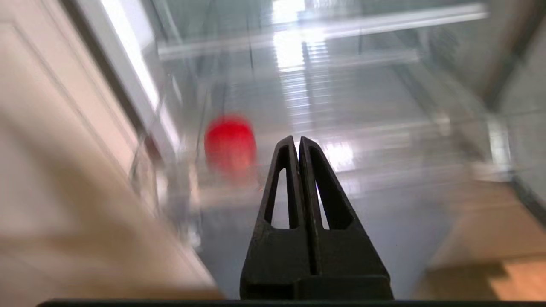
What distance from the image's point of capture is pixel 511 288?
3.206 feet

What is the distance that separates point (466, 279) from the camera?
3.329 ft
